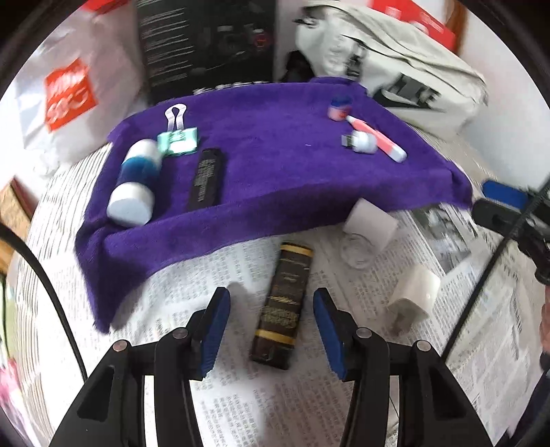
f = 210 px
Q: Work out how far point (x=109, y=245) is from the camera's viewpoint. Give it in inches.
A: 3.9 inches
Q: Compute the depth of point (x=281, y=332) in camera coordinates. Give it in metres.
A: 0.108 metres
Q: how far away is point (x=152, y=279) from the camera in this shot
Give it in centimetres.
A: 12.9 centimetres
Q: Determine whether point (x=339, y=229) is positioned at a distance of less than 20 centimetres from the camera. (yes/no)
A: yes
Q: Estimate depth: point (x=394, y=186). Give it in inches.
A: 5.4 inches
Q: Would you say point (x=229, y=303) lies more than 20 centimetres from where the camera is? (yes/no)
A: no
